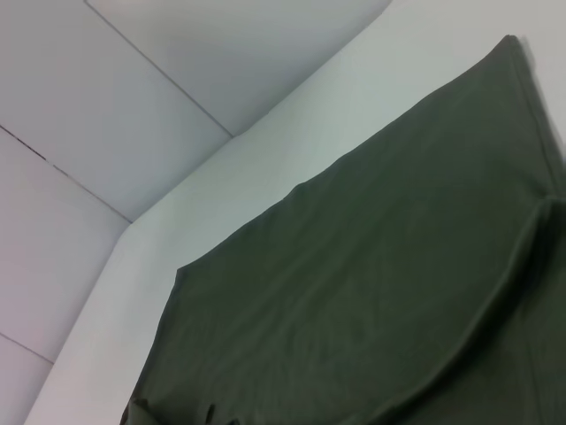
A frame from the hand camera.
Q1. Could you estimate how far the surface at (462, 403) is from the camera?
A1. 11.8 inches

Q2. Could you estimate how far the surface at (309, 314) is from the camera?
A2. 18.5 inches

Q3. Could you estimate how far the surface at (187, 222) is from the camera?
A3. 36.5 inches

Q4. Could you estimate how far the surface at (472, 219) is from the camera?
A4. 15.4 inches

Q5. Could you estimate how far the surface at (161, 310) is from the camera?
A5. 29.7 inches

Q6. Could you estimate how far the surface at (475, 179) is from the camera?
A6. 16.5 inches

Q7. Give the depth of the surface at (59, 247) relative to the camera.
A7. 44.5 inches

